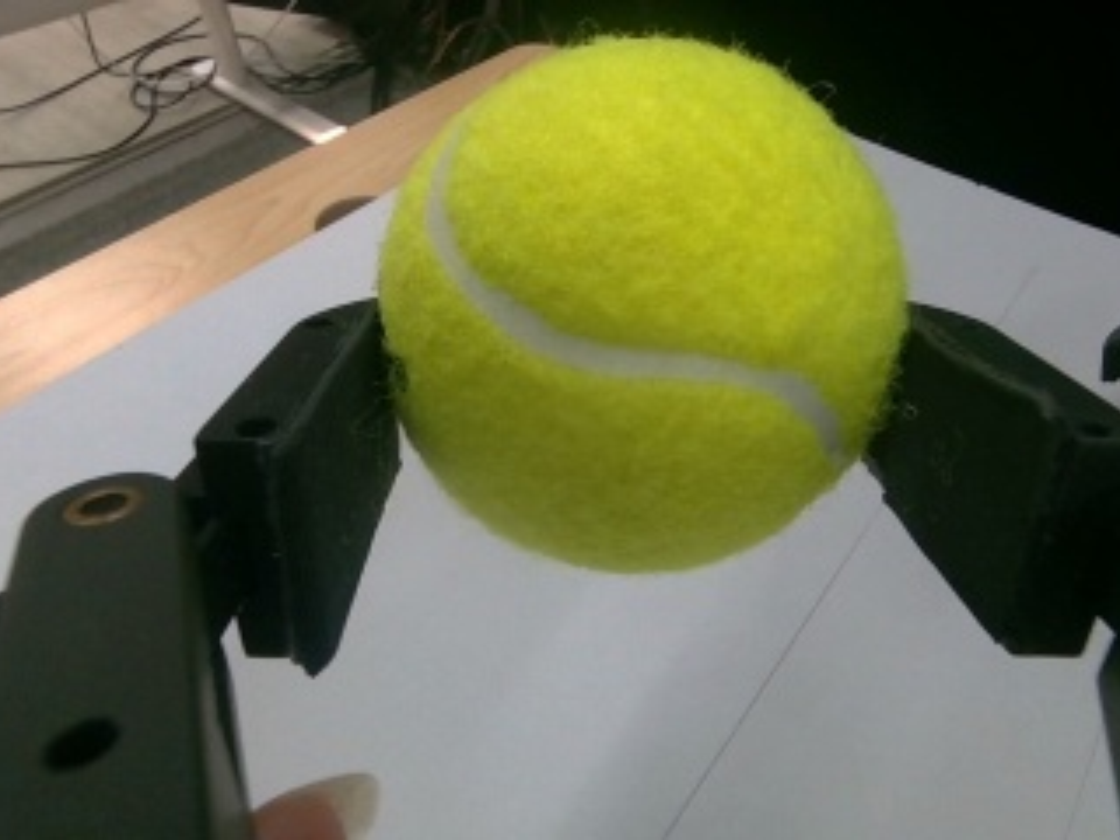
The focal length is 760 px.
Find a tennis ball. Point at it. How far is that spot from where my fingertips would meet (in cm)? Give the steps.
Where the fingertips would meet: at (616, 386), depth ≈ 10.8 cm
Tennis ball: at (642, 309), depth ≈ 6.5 cm
Forward = object depth - fingertip depth = 6.5 - 10.8 = -4.3 cm
Right of the fingertips ≈ 0.0 cm
Down from the fingertips ≈ -0.5 cm
Straight-line distance = sqrt(forward^2 + right^2 + down^2) = sqrt((-4.3)^2 + 0.0^2 + (-0.5)^2) = 4.3 cm
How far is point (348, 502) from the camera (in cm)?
8.7
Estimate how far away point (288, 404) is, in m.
0.08
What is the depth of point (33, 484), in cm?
28.5
